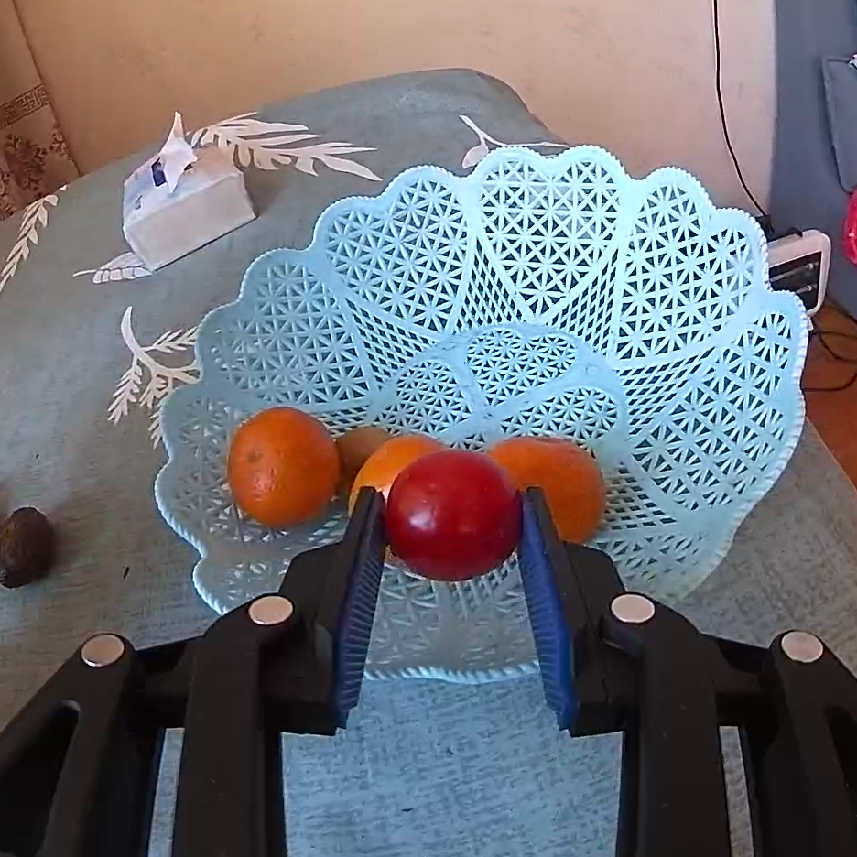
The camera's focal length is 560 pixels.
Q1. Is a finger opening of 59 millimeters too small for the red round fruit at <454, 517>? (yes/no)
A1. No.

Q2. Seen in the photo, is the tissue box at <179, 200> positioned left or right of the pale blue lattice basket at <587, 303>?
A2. left

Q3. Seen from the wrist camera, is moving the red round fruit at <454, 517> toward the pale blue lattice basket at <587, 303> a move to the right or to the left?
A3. right

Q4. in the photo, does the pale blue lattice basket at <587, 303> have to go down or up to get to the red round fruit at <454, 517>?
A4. down

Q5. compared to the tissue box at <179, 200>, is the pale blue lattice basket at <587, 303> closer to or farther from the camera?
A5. closer

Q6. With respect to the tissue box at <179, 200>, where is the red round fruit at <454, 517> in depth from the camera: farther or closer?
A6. closer

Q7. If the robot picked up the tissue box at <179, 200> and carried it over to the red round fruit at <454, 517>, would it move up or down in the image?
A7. down

